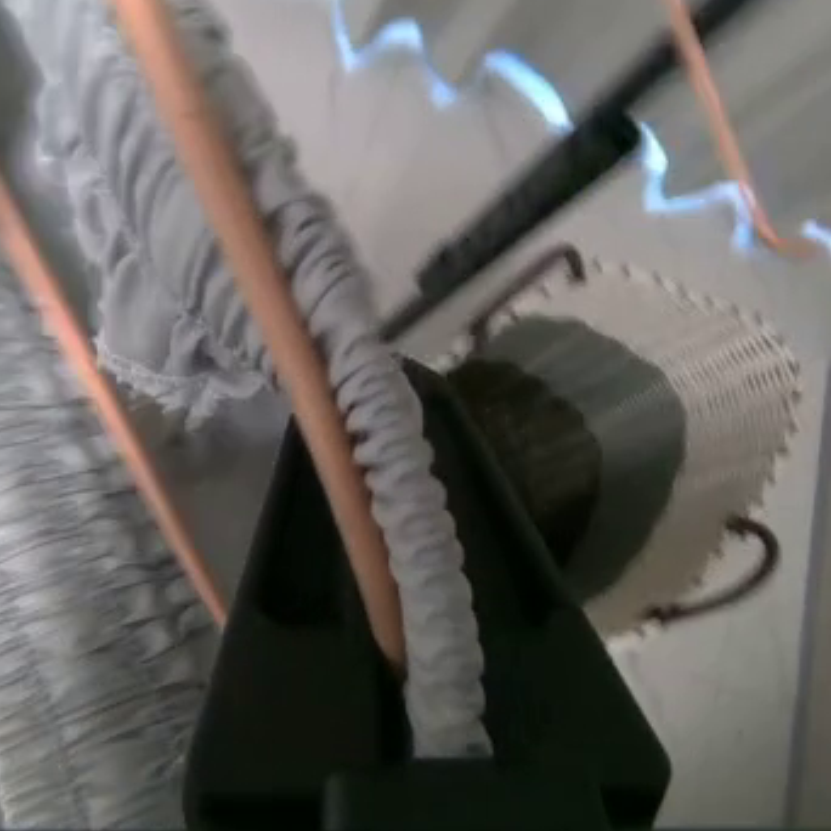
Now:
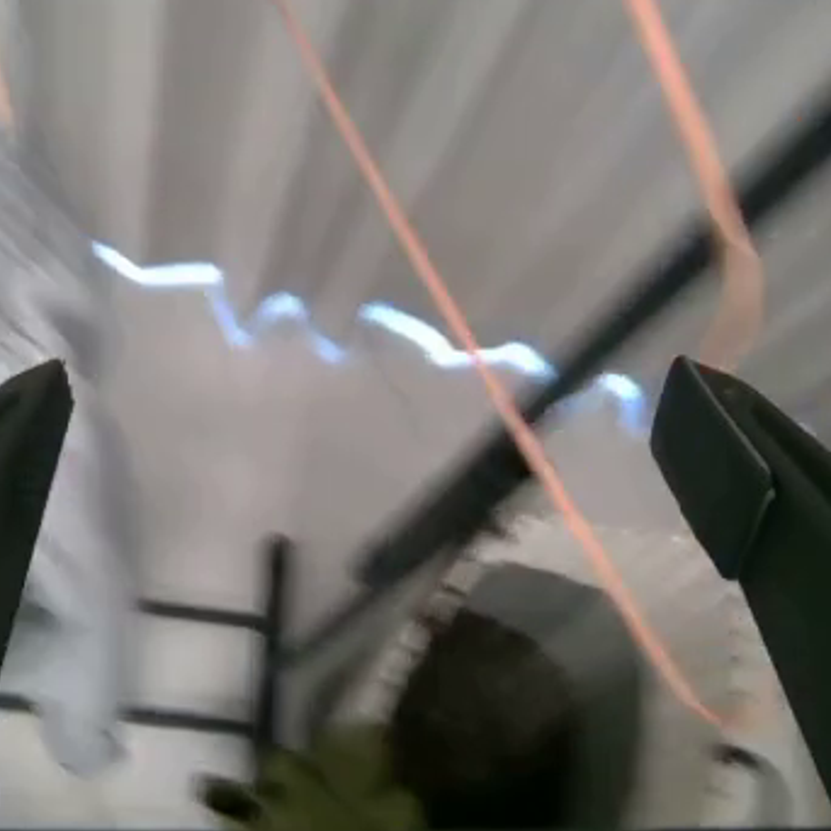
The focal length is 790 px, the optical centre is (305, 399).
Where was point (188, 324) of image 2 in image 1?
[301, 35]
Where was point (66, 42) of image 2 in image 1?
out of view
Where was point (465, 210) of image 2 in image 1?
out of view
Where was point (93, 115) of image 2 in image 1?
out of view
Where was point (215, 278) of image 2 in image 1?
out of view
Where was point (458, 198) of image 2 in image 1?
out of view
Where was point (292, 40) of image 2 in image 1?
out of view
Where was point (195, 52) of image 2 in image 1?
out of view
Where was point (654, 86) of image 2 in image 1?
out of view
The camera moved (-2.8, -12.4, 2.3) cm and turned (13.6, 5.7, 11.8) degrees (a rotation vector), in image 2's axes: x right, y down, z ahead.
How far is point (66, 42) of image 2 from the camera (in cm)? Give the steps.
Same point in image 1: out of view, so can't triangulate
Estimated depth: about 94.8 cm
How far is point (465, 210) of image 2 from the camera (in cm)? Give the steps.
Same point in image 1: out of view, so can't triangulate
Estimated depth: about 108.9 cm
